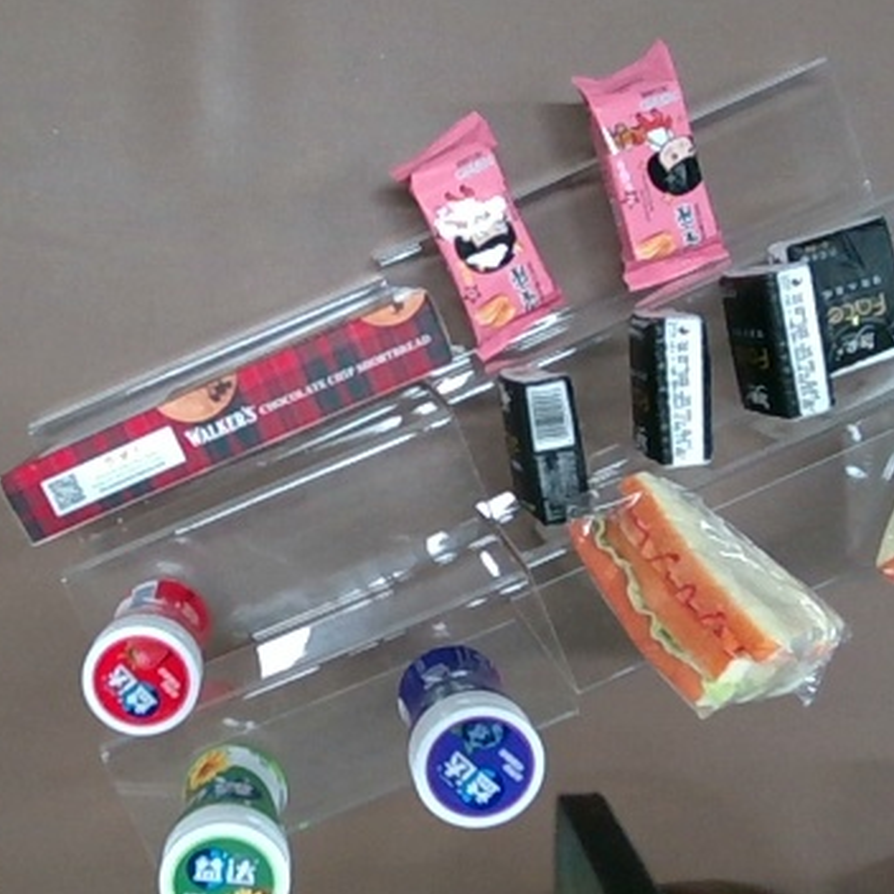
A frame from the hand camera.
fingers to the green-lidded cup near (224, 859) forward along the approach axis ... 23.2 cm
the green-lidded cup near (224, 859) left/right from fingers ... Left: 3.9 cm
wrist-cam vertical offset from the tool axis to the green-lidded cup near (224, 859) ... Down: 13.9 cm
